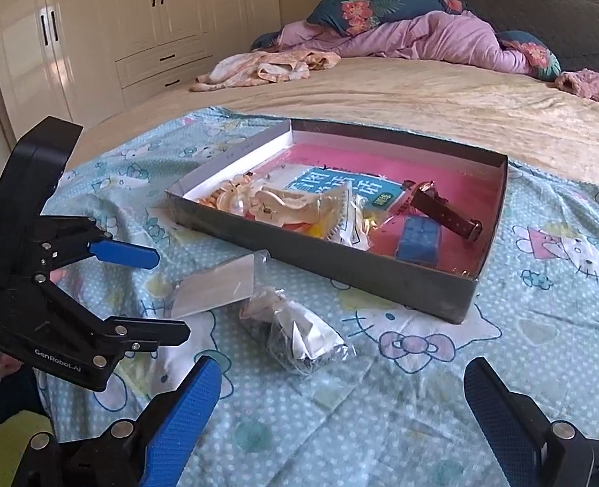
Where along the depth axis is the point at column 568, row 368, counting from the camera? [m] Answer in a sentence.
The range from the camera to the point at column 568, row 368 is 0.144 metres.
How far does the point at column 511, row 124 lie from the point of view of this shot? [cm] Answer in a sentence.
The distance from the camera to the point at column 511, row 124 is 50.8 centimetres.
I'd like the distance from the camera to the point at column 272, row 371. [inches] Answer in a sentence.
In camera coordinates, the point at column 272, row 371 has a depth of 7.6 inches.
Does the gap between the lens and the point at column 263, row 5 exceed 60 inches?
yep
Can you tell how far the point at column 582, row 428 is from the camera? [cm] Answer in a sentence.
The estimated depth of the point at column 582, row 428 from the camera is 11.1 centimetres.
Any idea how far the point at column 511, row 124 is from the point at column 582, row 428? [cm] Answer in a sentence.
The straight-line distance between the point at column 511, row 124 and the point at column 582, row 428 is 57.9 centimetres.
